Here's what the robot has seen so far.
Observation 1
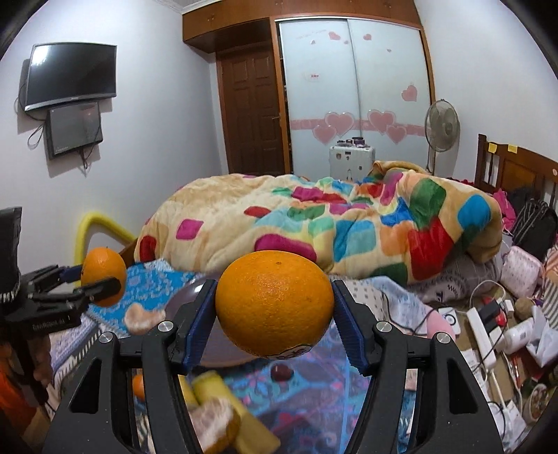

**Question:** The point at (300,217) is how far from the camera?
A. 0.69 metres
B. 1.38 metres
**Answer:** A

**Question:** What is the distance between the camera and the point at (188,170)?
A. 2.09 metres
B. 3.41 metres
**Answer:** A

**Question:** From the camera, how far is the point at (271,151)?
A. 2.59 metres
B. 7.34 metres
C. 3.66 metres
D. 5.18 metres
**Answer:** A

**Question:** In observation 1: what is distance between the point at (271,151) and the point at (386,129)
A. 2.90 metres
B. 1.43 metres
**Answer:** B

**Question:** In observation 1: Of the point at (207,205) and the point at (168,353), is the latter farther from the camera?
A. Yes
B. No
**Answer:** B

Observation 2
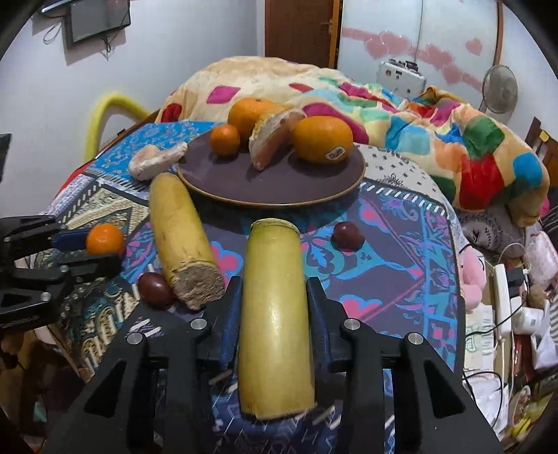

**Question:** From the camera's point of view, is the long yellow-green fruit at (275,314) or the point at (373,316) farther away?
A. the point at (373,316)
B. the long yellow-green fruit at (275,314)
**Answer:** A

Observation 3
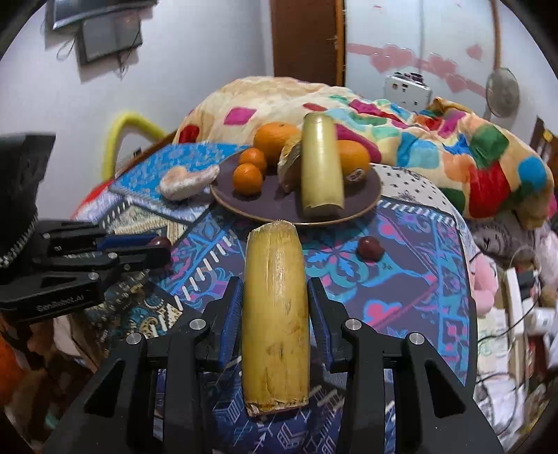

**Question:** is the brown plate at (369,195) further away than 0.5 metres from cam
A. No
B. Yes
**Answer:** A

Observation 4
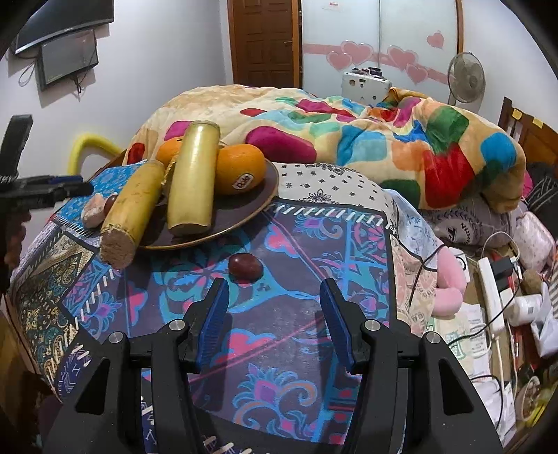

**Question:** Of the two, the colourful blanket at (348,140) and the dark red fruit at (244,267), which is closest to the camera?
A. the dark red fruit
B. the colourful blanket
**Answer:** A

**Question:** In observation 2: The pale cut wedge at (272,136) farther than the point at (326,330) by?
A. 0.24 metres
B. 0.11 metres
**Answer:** B

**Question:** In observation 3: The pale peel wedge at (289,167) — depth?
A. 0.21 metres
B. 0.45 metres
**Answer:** A

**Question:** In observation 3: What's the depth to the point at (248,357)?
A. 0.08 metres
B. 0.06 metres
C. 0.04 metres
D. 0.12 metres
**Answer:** A

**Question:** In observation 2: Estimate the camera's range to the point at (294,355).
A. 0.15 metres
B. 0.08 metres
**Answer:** B

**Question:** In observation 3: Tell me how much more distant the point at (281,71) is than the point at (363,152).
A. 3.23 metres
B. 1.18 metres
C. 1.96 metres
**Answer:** C

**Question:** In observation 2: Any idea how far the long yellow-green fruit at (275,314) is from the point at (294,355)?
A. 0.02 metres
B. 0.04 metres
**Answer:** A

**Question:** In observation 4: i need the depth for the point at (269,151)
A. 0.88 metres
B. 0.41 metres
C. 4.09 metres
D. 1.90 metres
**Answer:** B

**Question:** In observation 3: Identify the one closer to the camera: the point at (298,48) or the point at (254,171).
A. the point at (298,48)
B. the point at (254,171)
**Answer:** B

